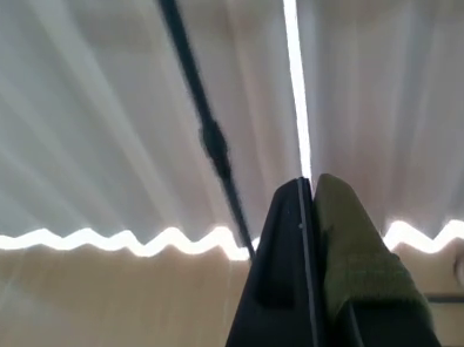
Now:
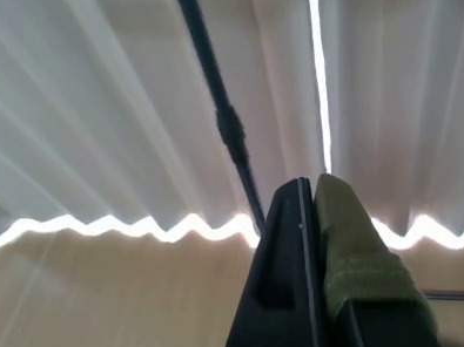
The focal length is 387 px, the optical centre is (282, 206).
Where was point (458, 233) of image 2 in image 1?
[432, 237]
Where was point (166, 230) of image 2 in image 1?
[144, 244]
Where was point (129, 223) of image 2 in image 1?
[107, 236]
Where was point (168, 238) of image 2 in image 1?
[145, 253]
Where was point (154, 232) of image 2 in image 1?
[131, 247]
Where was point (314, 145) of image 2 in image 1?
[292, 156]
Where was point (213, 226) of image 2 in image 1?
[192, 240]
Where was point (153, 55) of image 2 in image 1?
[130, 69]
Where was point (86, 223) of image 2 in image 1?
[62, 236]
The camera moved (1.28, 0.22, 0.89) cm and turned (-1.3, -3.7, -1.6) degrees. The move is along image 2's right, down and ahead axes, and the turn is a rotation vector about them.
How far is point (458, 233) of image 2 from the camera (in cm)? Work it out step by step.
Same point in image 1: (432, 237)
Lens distortion: small
Without the rotation = (432, 237) rotated by (1.3, 3.7, 1.6) degrees = (460, 234)
Parallax in x = 460 − 458 = 2 px, too small to triangulate
Depth by eye ≈ 112.2 cm
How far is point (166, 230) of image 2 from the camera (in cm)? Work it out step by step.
Same point in image 1: (144, 244)
Lens distortion: small
Without the rotation = (144, 244) rotated by (1.3, 3.7, 1.6) degrees = (171, 231)
Parallax in x = 171 − 166 = 5 px, too small to triangulate
Depth by eye ≈ 137.3 cm
